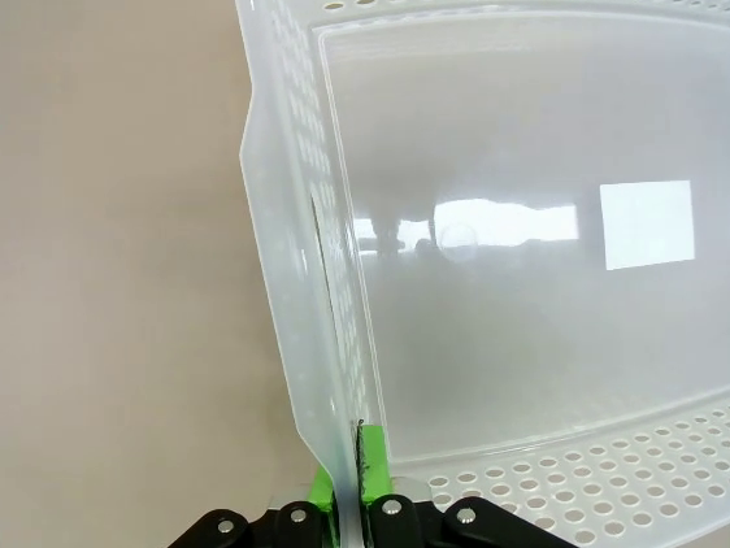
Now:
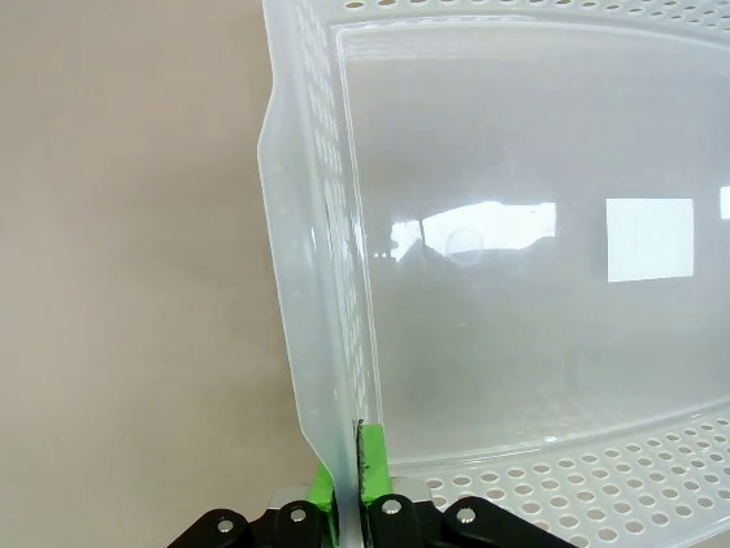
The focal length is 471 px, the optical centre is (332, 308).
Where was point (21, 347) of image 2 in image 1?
[109, 363]
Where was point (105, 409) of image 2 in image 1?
[211, 431]
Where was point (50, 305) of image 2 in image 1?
[150, 319]
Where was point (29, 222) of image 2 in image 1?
[128, 227]
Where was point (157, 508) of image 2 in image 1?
hidden
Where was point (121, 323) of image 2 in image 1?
[240, 341]
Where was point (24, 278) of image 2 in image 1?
[118, 288]
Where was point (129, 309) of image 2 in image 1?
[251, 325]
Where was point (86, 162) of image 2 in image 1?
[205, 165]
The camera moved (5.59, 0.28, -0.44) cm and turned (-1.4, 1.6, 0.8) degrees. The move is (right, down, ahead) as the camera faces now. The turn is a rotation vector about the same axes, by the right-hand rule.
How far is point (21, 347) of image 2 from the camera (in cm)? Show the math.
Same point in image 1: (109, 363)
Lens distortion: too large to triangulate
Depth: about 23.0 cm
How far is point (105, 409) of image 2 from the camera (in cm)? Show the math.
Same point in image 1: (211, 431)
Lens distortion: too large to triangulate
Depth: about 23.1 cm
